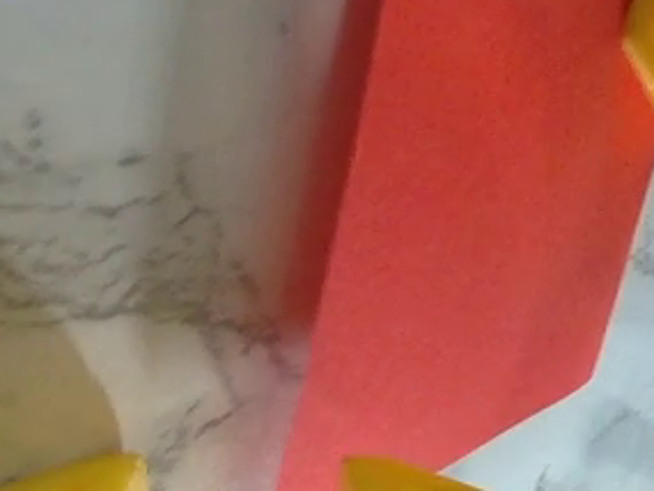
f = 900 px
Q: distance camera the point at [629, 209]
No need to be exact.
A: 16 centimeters, roughly.
Q: depth from camera for the point at [187, 345]
No need to be exact.
A: It's roughly 9 centimeters from the lens.
Q: Let me know how far beyond the point at [226, 255] the point at [462, 196] sits along the viewing direction. No need to be exact.
A: Depth difference is 3 centimeters.
Q: Is the point at [473, 439] less than 7 centimeters out from the lens? Reply YES or NO.
A: NO
Q: How far does the camera sit from the point at [42, 485]? No need to be exact.
A: Somewhere near 8 centimeters.
Q: Tell me the distance from the camera to the point at [483, 90]. No need to be exact.
A: It's 11 centimeters away.
Q: Now find how far the point at [226, 255] is from the point at [629, 209]. No need to be exact.
A: ~10 centimeters
